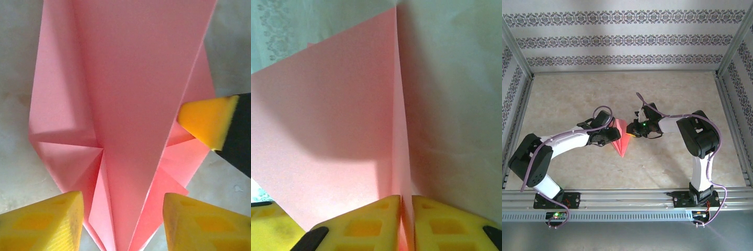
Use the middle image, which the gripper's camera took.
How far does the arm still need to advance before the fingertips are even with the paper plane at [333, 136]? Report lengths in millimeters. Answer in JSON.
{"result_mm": 27}
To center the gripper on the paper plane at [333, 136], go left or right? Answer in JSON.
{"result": "left"}
